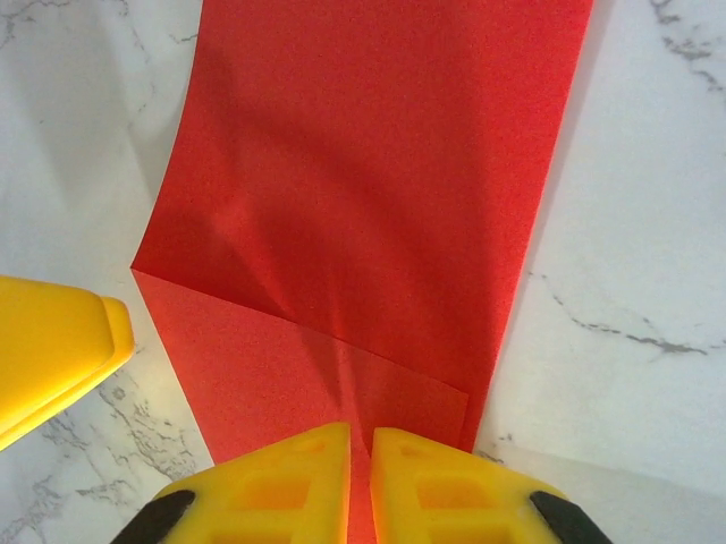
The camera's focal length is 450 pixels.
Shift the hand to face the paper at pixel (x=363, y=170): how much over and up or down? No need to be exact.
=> left 0 cm / up 5 cm
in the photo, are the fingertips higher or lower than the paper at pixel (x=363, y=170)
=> lower
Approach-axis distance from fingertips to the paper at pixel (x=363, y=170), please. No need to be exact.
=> 3 cm
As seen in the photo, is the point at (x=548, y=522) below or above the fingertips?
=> below
